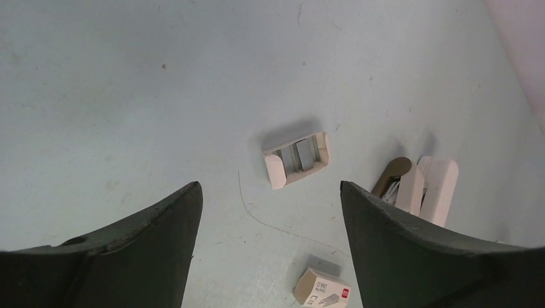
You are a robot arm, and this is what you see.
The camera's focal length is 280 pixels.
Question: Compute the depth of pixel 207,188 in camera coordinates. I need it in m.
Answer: 0.206

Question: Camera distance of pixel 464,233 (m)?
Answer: 0.424

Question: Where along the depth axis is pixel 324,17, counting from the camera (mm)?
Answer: 243

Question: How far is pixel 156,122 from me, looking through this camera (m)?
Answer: 0.183

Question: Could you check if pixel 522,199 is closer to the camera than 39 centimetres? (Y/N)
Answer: N

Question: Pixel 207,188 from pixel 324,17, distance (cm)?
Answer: 17.9

